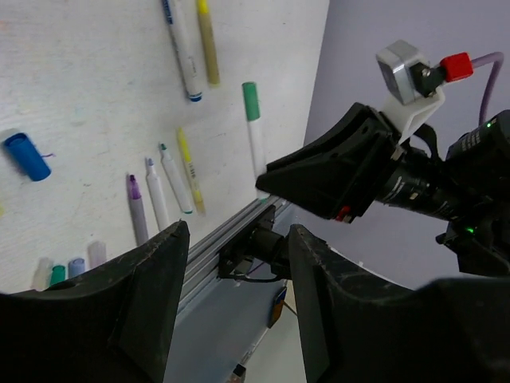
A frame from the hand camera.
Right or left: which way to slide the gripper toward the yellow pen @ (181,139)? Left
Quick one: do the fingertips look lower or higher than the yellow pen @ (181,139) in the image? Lower
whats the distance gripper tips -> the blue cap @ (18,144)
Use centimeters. About 16.0 cm
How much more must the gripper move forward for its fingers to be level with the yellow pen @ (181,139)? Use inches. About 7.4 in
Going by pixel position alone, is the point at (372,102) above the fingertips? Yes
